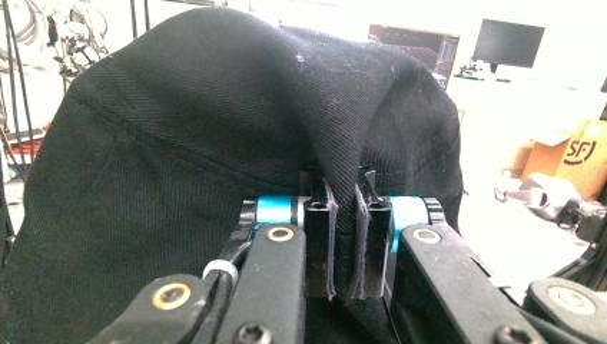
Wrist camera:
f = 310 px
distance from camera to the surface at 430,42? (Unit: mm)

Looks like 1671 mm.

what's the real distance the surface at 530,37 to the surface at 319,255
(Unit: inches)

It's about 140.6 in.

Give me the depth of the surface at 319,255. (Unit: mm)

86 mm, roughly.

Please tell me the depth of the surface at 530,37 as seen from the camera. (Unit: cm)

Looks like 276.1 cm.

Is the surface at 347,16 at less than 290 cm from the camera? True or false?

True.

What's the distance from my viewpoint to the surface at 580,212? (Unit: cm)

It's 192.1 cm away.

